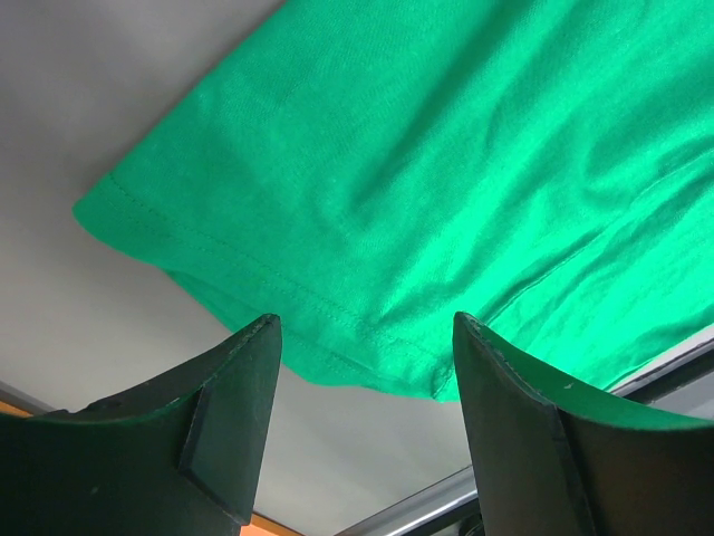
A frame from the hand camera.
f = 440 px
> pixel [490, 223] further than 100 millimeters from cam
yes
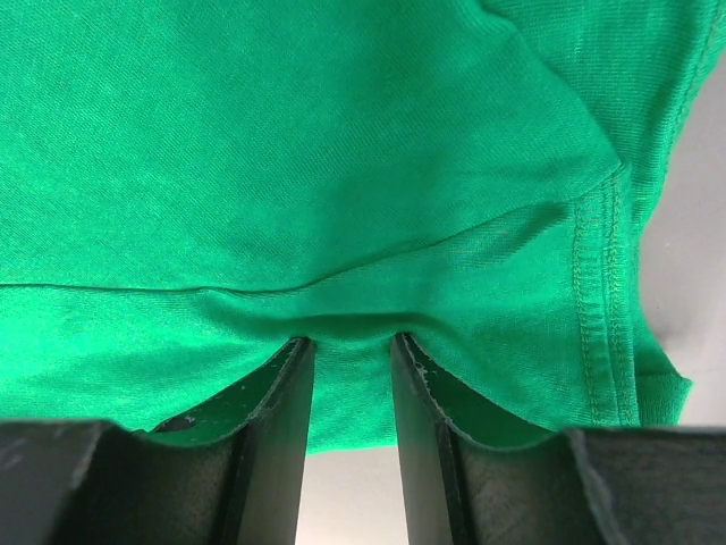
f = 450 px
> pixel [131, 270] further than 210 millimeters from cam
no
